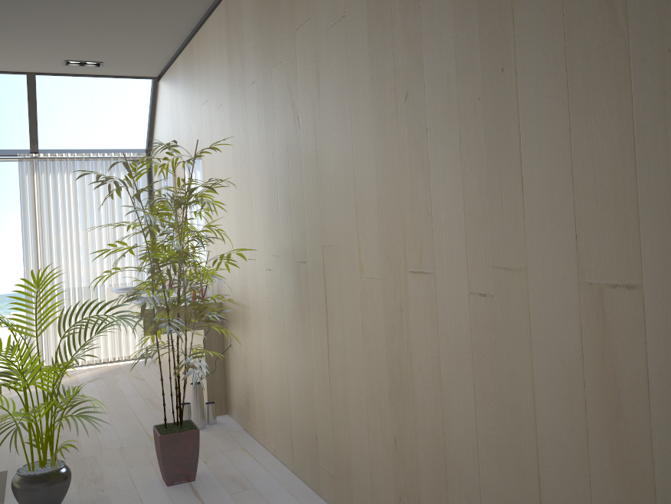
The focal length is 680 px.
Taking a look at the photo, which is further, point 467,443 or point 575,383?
point 467,443

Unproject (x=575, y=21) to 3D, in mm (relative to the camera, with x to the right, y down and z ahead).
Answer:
(556, -532, 1548)

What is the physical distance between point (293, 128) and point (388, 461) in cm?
158

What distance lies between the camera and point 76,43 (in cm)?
511

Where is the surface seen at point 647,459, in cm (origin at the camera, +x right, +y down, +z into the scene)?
(66, 44, 146)

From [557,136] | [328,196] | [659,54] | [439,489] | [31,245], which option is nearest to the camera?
[659,54]

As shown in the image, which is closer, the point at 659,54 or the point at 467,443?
the point at 659,54

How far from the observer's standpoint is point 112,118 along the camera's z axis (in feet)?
53.7

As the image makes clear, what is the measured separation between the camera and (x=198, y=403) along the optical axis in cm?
438

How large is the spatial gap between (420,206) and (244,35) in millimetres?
2116

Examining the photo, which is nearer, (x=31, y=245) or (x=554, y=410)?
(x=554, y=410)

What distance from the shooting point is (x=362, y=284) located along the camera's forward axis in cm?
266

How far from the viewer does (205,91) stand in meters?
4.76

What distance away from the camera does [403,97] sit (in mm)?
2281

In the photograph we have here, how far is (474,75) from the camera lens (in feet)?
6.27

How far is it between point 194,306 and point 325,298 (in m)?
0.87

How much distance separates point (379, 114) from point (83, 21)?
3.07 metres

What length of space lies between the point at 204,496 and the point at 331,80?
6.67 feet

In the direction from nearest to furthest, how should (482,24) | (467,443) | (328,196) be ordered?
(482,24) < (467,443) < (328,196)

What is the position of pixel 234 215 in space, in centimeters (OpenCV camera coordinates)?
(-63, -23, 426)

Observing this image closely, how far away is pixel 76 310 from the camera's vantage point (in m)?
6.62

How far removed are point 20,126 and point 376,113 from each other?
15.5 m

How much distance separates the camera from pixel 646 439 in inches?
57.6
